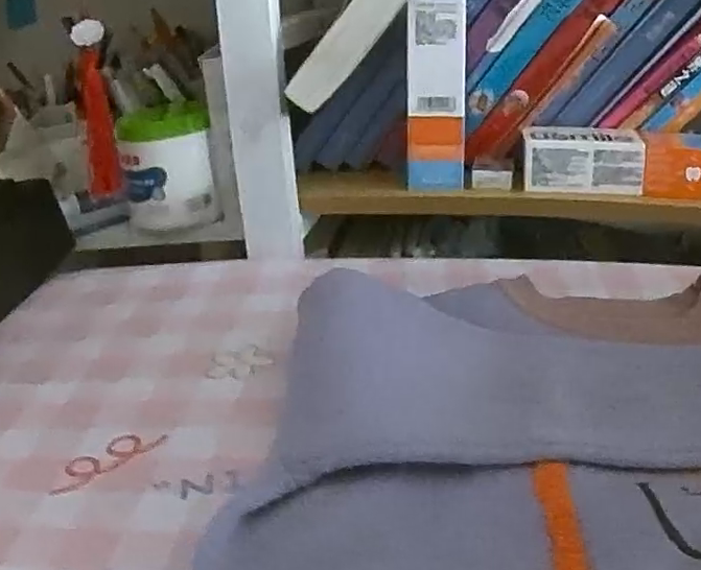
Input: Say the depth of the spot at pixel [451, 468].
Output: 30.9 centimetres
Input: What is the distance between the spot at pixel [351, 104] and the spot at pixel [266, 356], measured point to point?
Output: 26.0 centimetres
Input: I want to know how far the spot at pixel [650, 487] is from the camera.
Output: 28.7 centimetres
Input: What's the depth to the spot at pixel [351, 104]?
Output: 62.3 centimetres
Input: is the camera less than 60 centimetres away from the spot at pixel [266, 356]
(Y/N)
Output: Y
